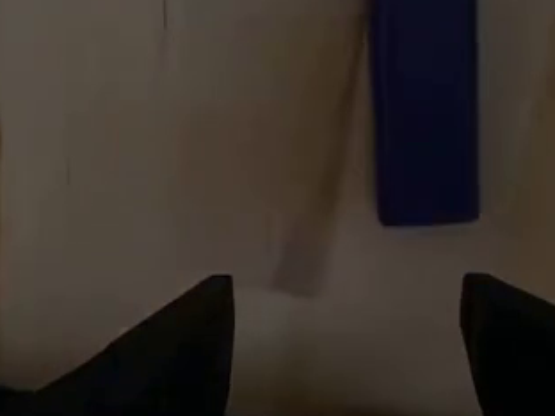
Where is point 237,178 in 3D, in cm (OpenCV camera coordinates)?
(-1.1, -0.8, 15.9)

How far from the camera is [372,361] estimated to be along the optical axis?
0.566ft

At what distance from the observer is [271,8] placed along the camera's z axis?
0.480 feet

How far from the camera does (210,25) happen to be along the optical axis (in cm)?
14.8

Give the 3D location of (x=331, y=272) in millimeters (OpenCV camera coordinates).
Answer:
(16, 19, 165)

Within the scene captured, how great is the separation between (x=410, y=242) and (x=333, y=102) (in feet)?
0.15

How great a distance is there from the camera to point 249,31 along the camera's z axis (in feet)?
0.48

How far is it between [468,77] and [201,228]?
8.1cm

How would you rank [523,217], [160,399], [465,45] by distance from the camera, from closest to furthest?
1. [160,399]
2. [465,45]
3. [523,217]

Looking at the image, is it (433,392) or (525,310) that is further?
(433,392)

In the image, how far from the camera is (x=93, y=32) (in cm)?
14.9

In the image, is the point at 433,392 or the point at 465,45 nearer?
the point at 465,45

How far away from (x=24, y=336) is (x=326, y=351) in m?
0.09

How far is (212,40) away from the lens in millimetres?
149

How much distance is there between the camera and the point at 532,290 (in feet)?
0.54

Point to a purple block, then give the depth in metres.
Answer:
(427,59), 0.138 metres

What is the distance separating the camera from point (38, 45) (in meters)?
0.15
